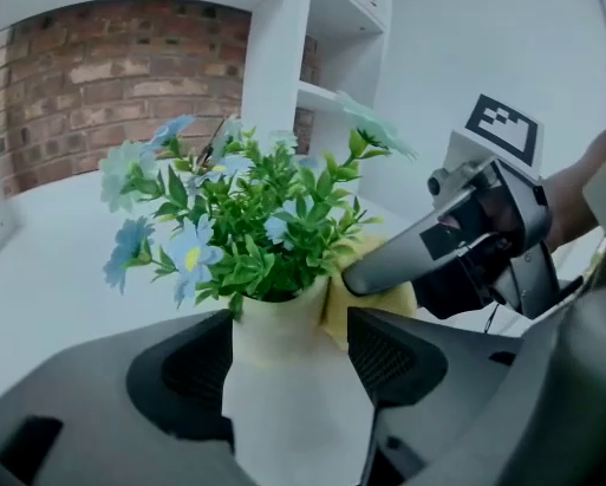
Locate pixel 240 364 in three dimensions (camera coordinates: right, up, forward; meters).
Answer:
(-0.053, -0.109, 0.138)

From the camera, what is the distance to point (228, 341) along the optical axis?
8.2cm

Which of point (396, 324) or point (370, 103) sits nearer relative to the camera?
point (396, 324)

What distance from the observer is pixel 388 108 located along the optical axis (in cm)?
37.2

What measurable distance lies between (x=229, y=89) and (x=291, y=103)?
31.6 cm

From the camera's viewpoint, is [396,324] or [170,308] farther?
[170,308]

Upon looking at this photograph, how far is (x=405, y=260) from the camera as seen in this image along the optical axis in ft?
0.35

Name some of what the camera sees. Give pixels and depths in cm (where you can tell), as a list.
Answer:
- cloth [384, 302]: 12.6 cm
- white flower pot [280, 330]
- brick wall [113, 77]

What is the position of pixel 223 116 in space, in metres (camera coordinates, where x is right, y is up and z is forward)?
(-0.240, 0.385, 0.433)

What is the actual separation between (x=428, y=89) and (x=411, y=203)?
29.4 centimetres

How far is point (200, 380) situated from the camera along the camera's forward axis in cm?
5.7

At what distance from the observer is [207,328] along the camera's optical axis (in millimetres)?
65

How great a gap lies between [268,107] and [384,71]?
1.120 feet

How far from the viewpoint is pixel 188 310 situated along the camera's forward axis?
0.549 feet

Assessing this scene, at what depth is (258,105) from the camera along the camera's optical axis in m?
0.33

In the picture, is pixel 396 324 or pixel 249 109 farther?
pixel 249 109

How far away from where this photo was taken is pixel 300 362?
150 mm

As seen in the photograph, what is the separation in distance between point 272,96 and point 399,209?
0.43 m
